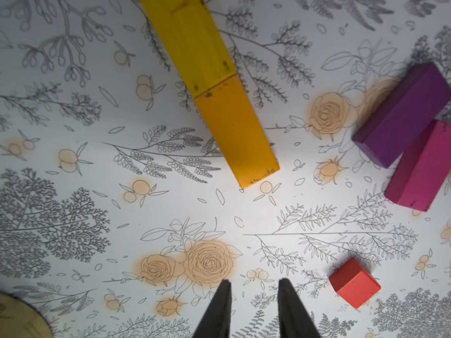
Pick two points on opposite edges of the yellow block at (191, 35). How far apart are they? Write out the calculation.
Real span ≈ 2.8 cm
Edge pixels: (166, 49), (213, 24)
Span in pixels = √((213 − 166)² + (49 − 24)²) = 53 px
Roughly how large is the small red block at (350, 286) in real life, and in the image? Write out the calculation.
Real span ≈ 3.0 cm
Edge pixels: (340, 296), (366, 272)
Span in pixels = √((366 − 340)² + (296 − 272)²) = 35 px
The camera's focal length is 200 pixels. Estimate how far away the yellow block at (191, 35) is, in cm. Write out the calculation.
Distance from the camera = focal length × real span / span in pixels = 200 × 2.8 / 53 = 10.6 cm
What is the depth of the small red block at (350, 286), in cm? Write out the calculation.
Distance from the camera = focal length × real span / span in pixels = 200 × 3.0 / 35 = 17.1 cm
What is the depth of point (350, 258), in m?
0.177
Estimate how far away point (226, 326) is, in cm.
7.8
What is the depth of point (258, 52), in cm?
12.2
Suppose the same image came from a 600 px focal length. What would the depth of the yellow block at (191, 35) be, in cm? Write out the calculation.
Distance from the camera = focal length × real span / span in pixels = 600 × 2.8 / 53 = 31.7 cm
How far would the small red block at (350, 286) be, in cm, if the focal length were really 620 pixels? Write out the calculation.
Distance from the camera = focal length × real span / span in pixels = 620 × 3.0 / 35 = 53.1 cm
